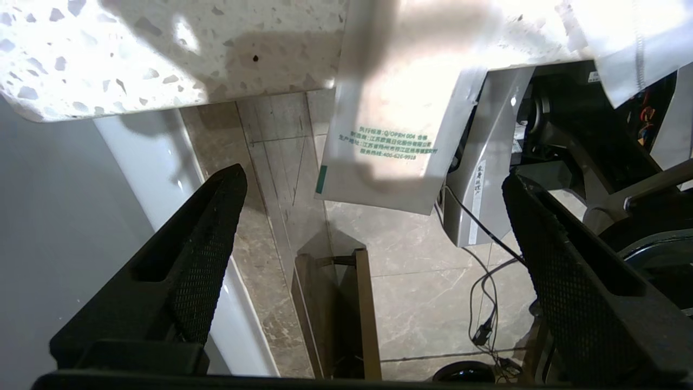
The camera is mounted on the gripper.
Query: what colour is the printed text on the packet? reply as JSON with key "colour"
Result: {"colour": "green"}
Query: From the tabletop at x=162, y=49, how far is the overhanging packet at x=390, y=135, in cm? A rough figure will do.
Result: 6
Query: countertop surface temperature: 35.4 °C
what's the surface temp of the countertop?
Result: 35.4 °C
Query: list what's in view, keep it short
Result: speckled countertop, plastic packets, black gripper fingers, tiled floor, cables, black machinery
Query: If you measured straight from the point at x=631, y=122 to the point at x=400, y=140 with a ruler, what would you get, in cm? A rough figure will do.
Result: 89
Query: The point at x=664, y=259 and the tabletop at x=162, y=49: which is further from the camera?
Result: point at x=664, y=259
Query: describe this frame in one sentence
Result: A gripper's two black fingers point at a translucent packet with printed text hanging over the edge of a speckled countertop, with a tiled floor, cables and dark equipment below.
